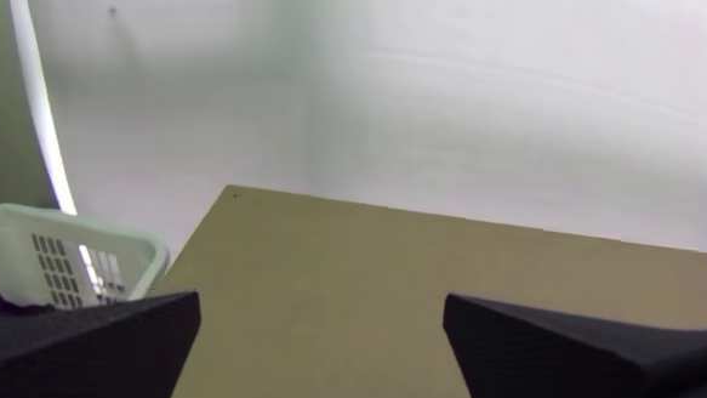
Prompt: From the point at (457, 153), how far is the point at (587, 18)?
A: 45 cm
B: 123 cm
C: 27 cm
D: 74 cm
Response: C

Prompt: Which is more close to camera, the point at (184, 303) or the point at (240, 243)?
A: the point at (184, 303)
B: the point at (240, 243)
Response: A

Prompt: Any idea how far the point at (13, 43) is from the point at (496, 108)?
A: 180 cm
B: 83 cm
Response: B

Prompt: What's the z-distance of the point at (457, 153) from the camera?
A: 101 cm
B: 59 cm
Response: B

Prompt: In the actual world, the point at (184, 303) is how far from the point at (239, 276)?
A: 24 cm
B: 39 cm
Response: B

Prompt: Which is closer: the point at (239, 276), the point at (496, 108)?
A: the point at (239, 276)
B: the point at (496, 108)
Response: A

